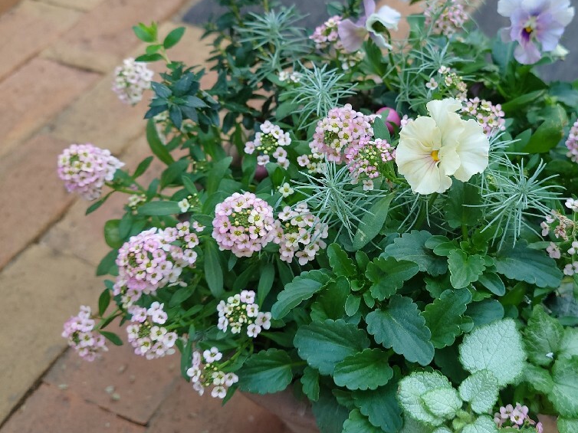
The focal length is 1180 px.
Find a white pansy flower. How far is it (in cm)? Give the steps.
Location: (441, 149)
Edge pixels: (404, 175), (476, 121)
Size in the image = √((476 - 404)² + (175 - 121)²) = 90 px
True size ≈ 5.0 cm
Distance = focal length · true size / size in the image = 1180 · 5.0 / 90 = 65.6 cm
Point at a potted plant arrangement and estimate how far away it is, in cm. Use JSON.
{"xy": [385, 225], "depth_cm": 72.4}
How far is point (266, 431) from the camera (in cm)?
89.0
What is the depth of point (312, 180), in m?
0.72
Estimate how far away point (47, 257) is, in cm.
101.3
